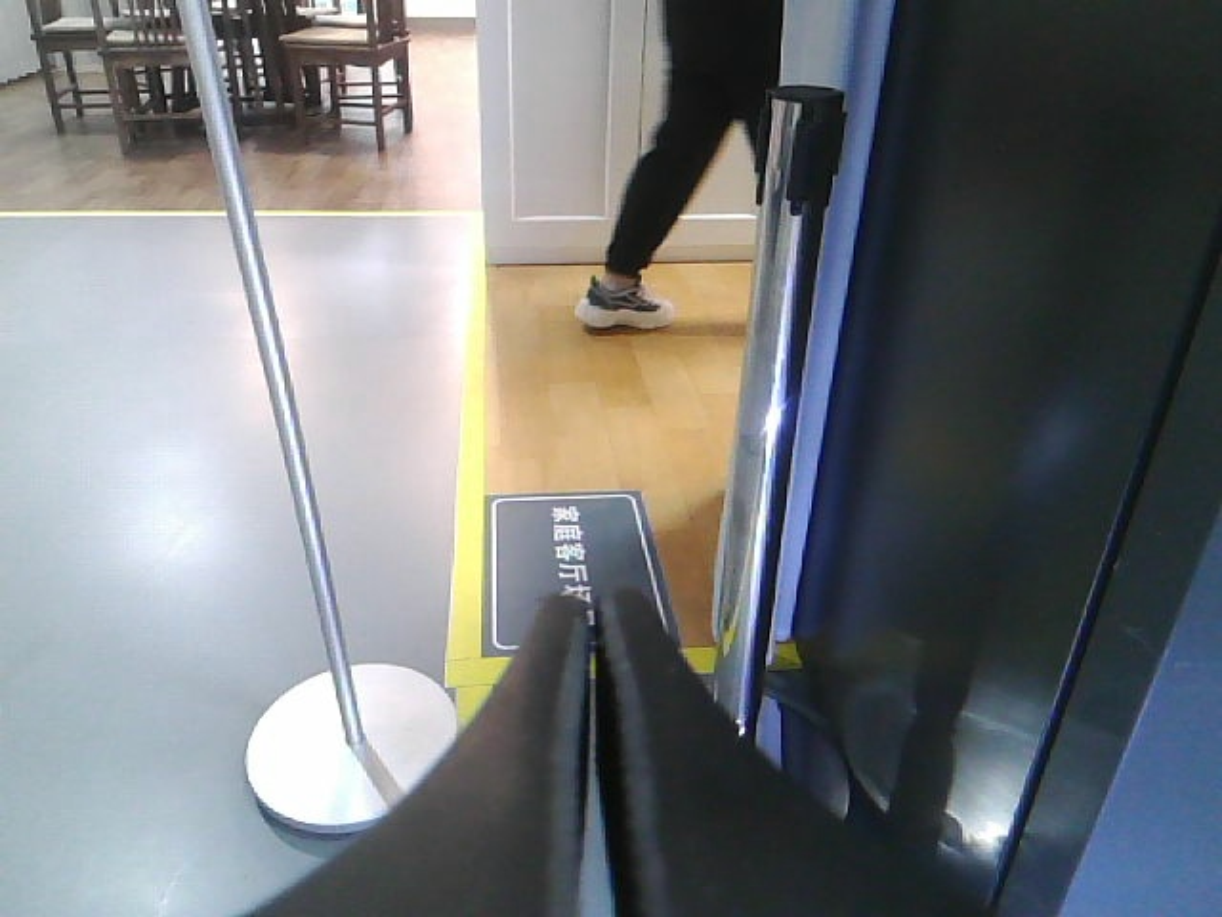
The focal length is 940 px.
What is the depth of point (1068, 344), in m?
0.715
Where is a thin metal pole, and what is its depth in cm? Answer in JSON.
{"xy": [277, 381], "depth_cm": 95.5}
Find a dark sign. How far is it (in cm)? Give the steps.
Position in the image: (583, 545)
Edges: (487, 575), (661, 569)
Span in the image = sqrt((661 - 487)**2 + (575 - 569)**2) = 174 px
Actual span ~ 29.6 cm
Distance = focal length * actual span / span in the image = 940 * 29.6 / 174 = 159.9 cm
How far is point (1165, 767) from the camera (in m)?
0.674
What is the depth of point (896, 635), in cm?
105.2
